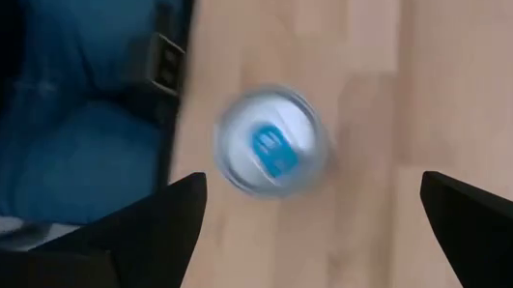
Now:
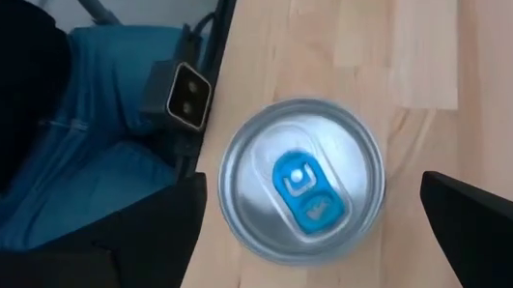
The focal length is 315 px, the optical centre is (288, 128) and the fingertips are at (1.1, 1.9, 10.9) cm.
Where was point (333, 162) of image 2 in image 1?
[293, 131]
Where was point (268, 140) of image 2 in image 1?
[246, 117]
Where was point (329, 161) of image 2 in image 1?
[290, 131]
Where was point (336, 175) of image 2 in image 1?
[295, 140]
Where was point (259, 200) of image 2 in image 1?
[242, 158]
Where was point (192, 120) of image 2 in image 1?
[170, 86]
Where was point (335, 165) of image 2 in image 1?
[294, 133]
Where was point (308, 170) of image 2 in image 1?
[275, 138]
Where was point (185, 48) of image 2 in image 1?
[158, 19]
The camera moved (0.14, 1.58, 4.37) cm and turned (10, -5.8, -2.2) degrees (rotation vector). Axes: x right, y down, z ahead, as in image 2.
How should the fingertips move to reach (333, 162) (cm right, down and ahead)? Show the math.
Same point in image 1: (293, 131)
Lens distortion: small
With the camera's turn undone = (293, 131) rotated by (-10, 5.8, 2.2) degrees = (324, 188)
Shift in y = 188 - 162 = 26 px
Pixels from centre = 188 - 128 = 60 px
Depth = (focal length * move down - pixels from centre * move ahead) / shift = (315 * 1.58 - 60 * 4.37) / 26 = (497.7 - 262.2) / 26 = 235.5 / 26 = 9.1 cm
Right of the camera = (x - centre x) * depth / focal length = (333 - 288) * 9.1 / 315 = 1.3 cm
Down from the camera = (y - centre y) * depth / focal length = (162 - 128) * 9.1 / 315 = 1.0 cm
From the fingertips = (right, down, depth) - fingertips = (1.3, 1.0, 9.1) - (1.1, 1.9, 10.9) = (0.2, -0.9, -1.8) cm
If I closed now, would that point be between the fingertips? maybe
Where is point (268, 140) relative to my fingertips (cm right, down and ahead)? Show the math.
Same point in image 1: (246, 117)
Lens distortion: small
With the camera's turn undone = (246, 117) rotated by (-10, 5.8, 2.2) degrees = (277, 171)
Shift in y = 171 - 140 = 31 px
Pixels from centre = 171 - 128 = 43 px
Depth = (focal length * move down - pixels from centre * move ahead) / shift = (315 * 1.58 - 43 * 4.37) / 31 = (497.7 - 187.91) / 31 = 309.79 / 31 = 10.0 cm
Right of the camera = (x - centre x) * depth / focal length = (268 - 288) * 10.0 / 315 = -0.6 cm
Down from the camera = (y - centre y) * depth / focal length = (140 - 128) * 10.0 / 315 = 0.4 cm
From the fingertips = (right, down, depth) - fingertips = (-0.6, 0.4, 10.0) - (1.1, 1.9, 10.9) = (-1.7, -1.5, -0.9) cm
If I closed now, would that point be between the fingertips? maybe
